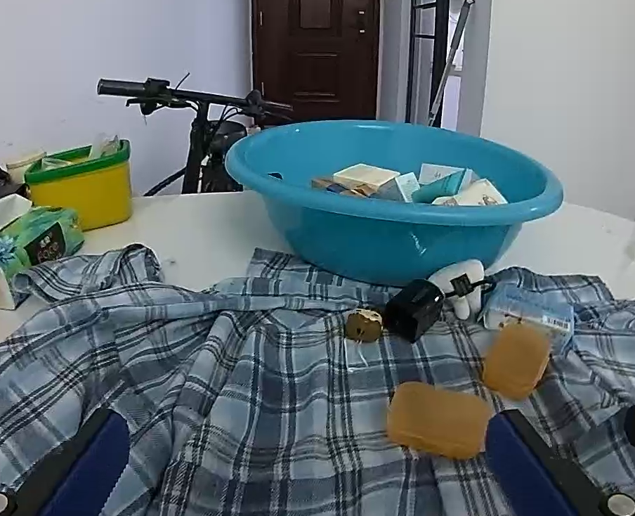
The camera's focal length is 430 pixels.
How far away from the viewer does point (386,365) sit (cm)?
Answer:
30.1
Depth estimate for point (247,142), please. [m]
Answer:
0.463
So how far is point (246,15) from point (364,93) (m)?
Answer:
1.380
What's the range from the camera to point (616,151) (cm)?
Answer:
155.0
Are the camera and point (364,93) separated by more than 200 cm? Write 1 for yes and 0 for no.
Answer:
1
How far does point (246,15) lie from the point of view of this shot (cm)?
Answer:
339.1
